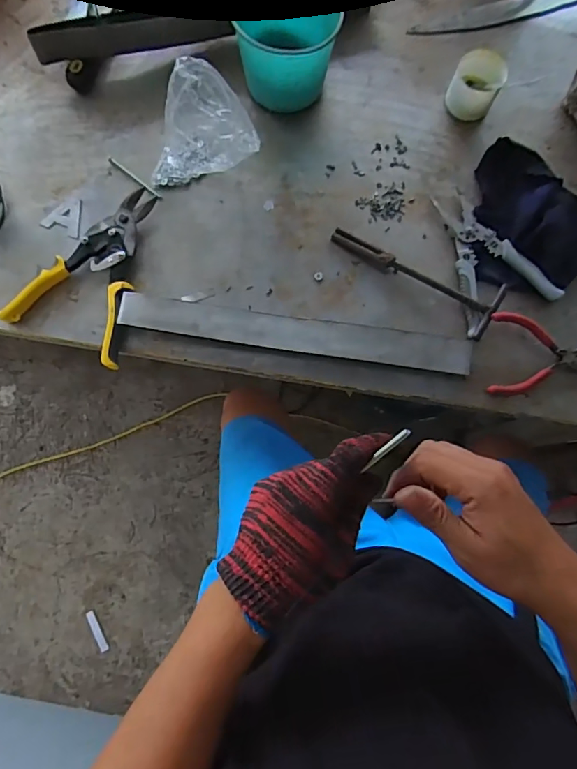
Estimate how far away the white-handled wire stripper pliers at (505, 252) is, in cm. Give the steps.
Edges: (441, 197), (551, 301)
Actual size across the view ~ 19.1 cm
Size in the image = sqrt((551 - 441)**2 + (301 - 197)**2) = 151 px
Focal length ~ 480 px
Distance from the camera = focal length * actual size / size in the image = 480 * 19.1 / 151 = 60.7 cm
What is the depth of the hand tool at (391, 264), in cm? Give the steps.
Edges: (330, 237), (503, 299)
Actual size across the view ~ 23.0 cm
Size in the image = sqrt((503 - 330)**2 + (299 - 237)**2) = 184 px
Distance from the camera = focal length * actual size / size in the image = 480 * 23.0 / 184 = 60.0 cm
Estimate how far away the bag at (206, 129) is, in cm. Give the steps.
Edges: (184, 55), (184, 185)
Actual size across the view ~ 15.6 cm
Size in the image = 185 - 55 = 130 px
Distance from the camera = focal length * actual size / size in the image = 480 * 15.6 / 130 = 57.6 cm
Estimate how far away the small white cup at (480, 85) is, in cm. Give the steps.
Edges: (493, 50), (458, 120)
Actual size across the view ~ 10.4 cm
Size in the image = sqrt((493 - 458)**2 + (120 - 50)**2) = 78 px
Distance from the camera = focal length * actual size / size in the image = 480 * 10.4 / 78 = 64.0 cm
